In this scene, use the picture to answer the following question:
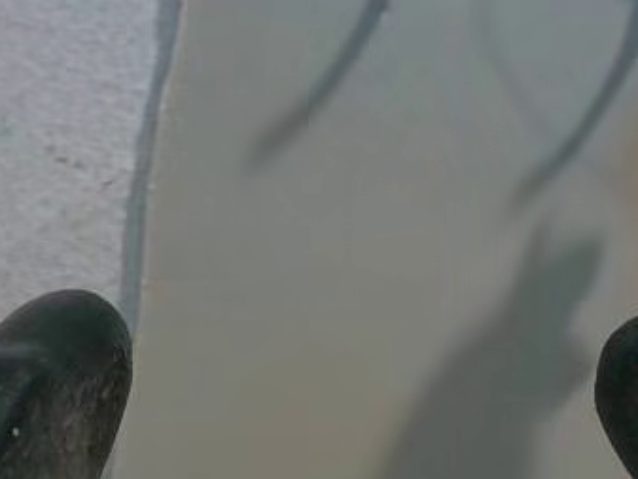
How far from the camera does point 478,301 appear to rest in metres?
0.190

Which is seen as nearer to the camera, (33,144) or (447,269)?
(33,144)

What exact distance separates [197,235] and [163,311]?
0.065 feet

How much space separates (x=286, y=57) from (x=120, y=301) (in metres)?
0.066

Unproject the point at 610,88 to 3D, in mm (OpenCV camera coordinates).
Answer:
(68, -35, 180)

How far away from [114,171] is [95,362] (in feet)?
0.286

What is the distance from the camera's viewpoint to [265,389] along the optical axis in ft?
0.612

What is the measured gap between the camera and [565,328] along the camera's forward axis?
197 millimetres

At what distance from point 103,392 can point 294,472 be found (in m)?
0.116

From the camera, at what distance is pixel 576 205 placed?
18.7cm

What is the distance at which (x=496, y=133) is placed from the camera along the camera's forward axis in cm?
17.8

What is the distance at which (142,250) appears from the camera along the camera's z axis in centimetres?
17.1

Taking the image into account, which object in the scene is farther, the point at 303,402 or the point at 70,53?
the point at 303,402

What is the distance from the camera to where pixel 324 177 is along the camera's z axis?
0.174m

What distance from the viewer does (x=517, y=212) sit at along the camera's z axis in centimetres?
18.5

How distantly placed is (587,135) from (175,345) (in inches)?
4.29

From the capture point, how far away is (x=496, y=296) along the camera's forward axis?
0.626 ft

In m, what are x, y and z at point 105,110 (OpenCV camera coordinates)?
(-0.045, -0.027, 0.163)

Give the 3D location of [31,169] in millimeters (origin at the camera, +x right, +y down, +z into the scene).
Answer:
(-61, -15, 163)

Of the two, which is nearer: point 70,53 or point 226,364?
point 70,53

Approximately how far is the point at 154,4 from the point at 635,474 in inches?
4.89
